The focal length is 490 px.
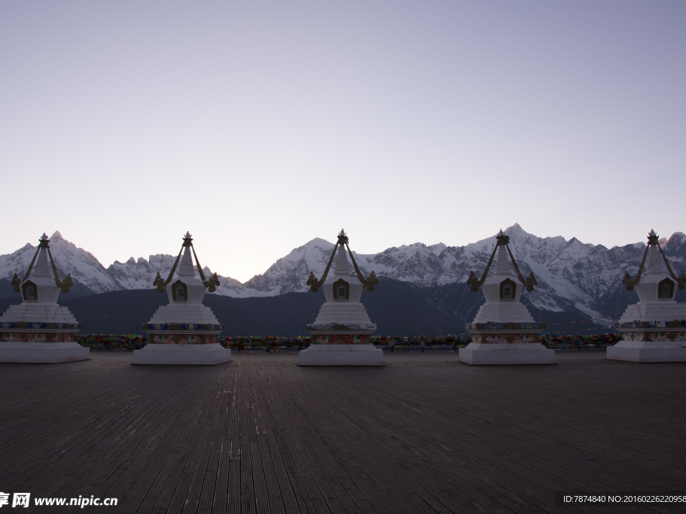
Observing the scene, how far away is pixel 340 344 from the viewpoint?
801 inches

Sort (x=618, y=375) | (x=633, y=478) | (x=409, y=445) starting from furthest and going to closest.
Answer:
(x=618, y=375) → (x=409, y=445) → (x=633, y=478)

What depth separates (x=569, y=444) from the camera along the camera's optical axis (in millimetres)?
6347

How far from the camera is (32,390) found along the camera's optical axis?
11617 millimetres

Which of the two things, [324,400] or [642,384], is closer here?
[324,400]

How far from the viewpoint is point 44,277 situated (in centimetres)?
2275

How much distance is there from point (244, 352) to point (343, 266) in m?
11.2

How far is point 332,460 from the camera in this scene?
5.62m

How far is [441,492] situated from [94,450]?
4273 mm

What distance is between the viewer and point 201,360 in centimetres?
2062

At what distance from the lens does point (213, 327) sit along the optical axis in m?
21.7

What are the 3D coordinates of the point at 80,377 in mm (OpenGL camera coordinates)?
(-7811, -3589, -14727)

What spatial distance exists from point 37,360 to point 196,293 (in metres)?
6.90

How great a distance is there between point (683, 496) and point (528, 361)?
1658cm

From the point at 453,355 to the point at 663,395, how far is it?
16.9m

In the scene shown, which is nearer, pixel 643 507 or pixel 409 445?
pixel 643 507

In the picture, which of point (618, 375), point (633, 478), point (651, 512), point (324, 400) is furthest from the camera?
point (618, 375)

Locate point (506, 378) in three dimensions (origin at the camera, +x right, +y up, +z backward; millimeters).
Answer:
(4883, -3630, -14776)

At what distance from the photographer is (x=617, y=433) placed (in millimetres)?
6923

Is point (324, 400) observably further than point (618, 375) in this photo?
No

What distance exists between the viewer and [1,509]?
4.26 meters

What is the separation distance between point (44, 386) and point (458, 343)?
2396cm

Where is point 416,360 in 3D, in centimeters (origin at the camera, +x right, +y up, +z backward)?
(343, -481, -2302)
